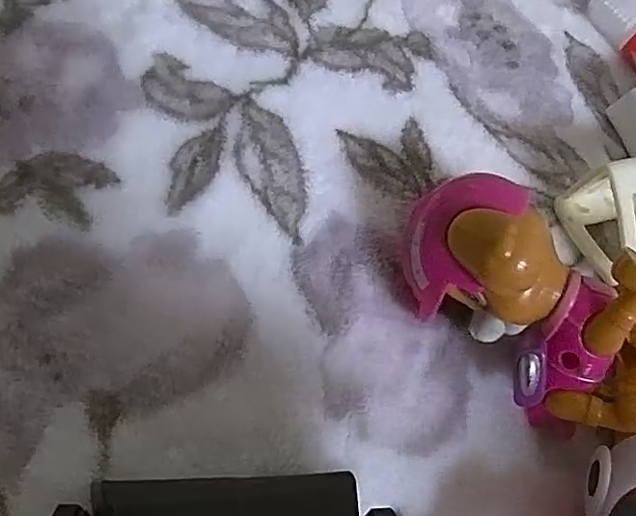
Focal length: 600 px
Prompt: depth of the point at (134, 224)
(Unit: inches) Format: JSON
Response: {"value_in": 5.7}

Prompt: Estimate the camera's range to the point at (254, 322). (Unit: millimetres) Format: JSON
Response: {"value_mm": 144}

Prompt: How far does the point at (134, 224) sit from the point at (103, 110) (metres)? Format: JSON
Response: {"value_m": 0.037}

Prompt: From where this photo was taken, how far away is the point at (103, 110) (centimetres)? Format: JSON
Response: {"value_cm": 15.4}

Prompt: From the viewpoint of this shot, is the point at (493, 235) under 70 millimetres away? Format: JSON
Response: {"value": false}

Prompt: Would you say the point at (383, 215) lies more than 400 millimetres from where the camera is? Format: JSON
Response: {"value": false}

